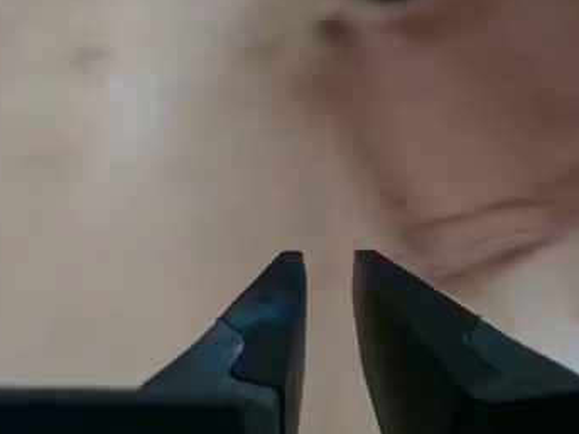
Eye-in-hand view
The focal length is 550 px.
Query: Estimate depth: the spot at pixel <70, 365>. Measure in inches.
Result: 7.5 in.
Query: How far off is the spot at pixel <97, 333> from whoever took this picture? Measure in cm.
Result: 20.2 cm.
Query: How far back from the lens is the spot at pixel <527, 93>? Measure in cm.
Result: 31.8 cm.
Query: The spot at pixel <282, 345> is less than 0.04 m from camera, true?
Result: No.
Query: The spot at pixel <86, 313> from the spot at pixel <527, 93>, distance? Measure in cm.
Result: 26.5 cm.
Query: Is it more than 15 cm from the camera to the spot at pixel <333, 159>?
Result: Yes.
